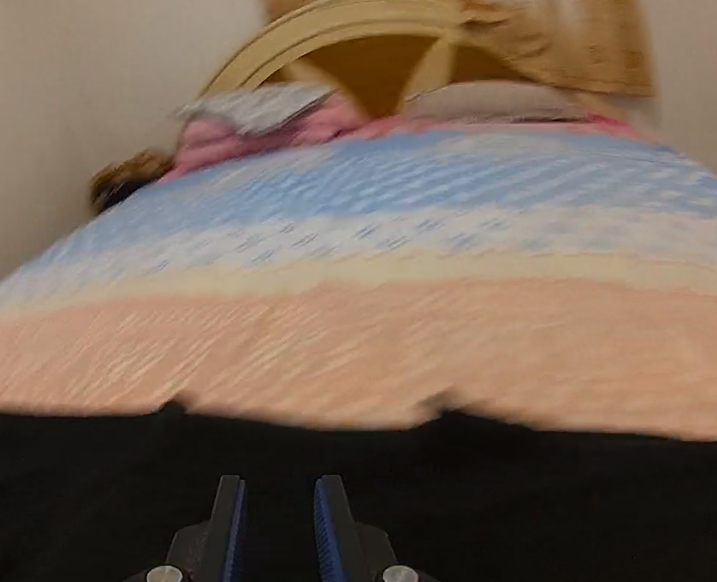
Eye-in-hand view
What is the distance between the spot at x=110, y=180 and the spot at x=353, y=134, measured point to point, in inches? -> 39.6 inches.
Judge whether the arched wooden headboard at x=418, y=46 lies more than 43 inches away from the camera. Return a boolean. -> True
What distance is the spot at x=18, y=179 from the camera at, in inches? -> 59.5 inches.
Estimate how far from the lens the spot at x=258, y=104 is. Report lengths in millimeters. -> 1312 millimeters.
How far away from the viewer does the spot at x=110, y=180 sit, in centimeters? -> 162.6 centimeters.
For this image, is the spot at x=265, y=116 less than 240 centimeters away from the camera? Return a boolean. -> True
